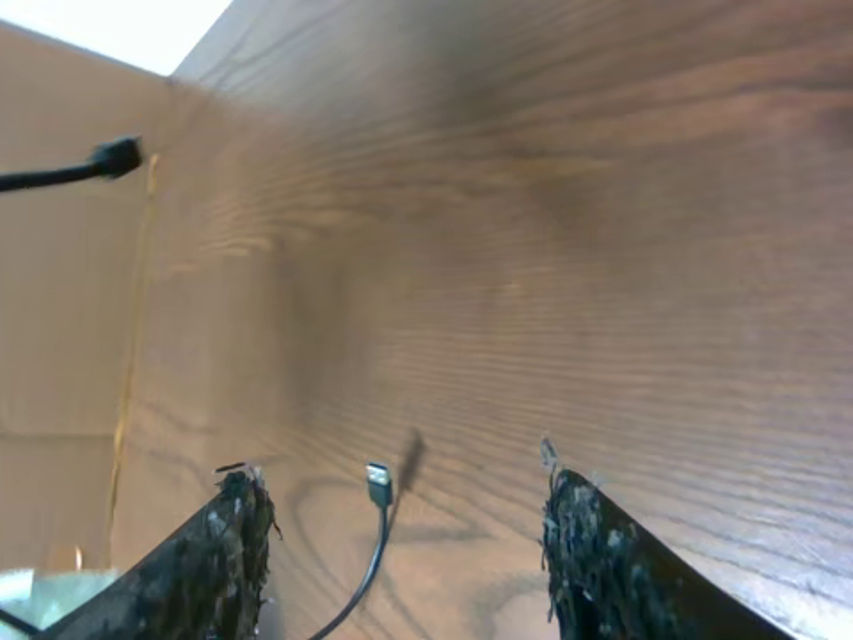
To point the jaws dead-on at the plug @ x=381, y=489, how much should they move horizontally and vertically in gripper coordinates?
0.009 meters to the left and 0.181 meters down
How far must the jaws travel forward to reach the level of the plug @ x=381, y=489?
0.216 meters
